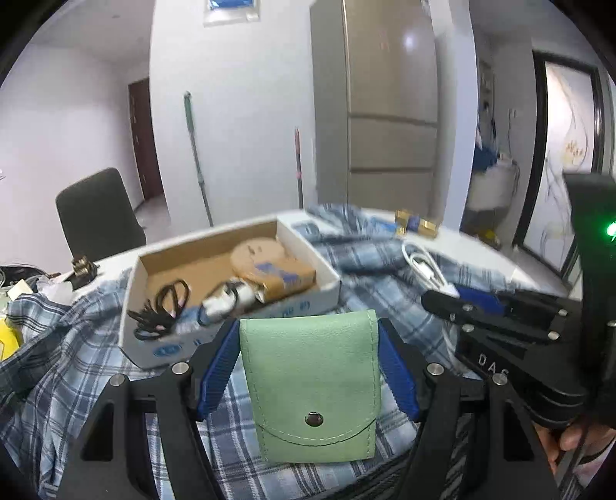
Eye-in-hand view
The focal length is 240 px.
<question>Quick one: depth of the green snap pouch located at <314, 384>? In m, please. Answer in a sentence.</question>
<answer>The green snap pouch located at <314, 384> sits about 0.107m away.</answer>
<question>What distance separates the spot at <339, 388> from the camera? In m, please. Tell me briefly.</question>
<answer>Estimated at 0.106m.</answer>
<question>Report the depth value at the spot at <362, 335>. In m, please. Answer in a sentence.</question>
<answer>That's 0.113m.</answer>
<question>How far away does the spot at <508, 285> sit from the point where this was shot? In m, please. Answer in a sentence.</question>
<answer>It's 0.276m away.</answer>
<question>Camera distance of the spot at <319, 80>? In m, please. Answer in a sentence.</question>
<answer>That's 1.007m.</answer>
